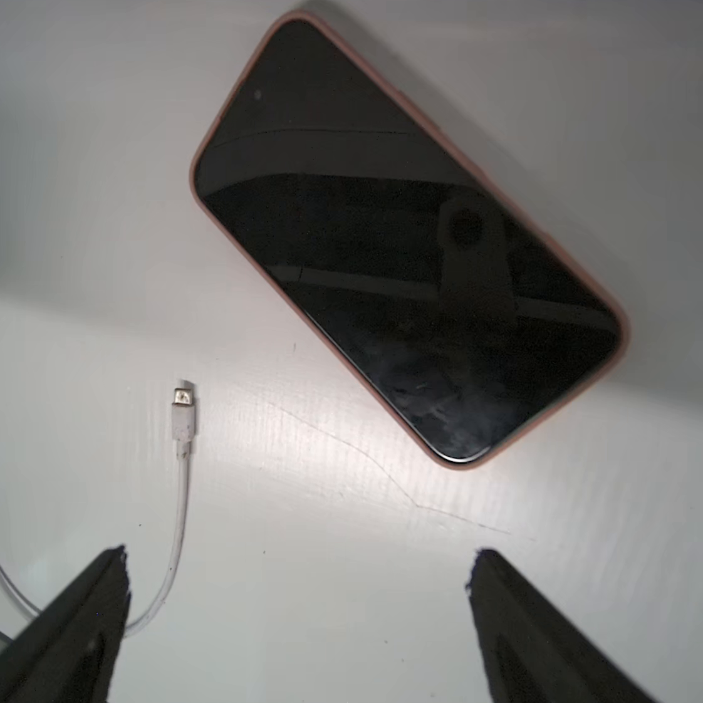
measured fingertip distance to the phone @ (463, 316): 9 centimetres
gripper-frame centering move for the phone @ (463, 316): right by 5 centimetres / up by 3 centimetres
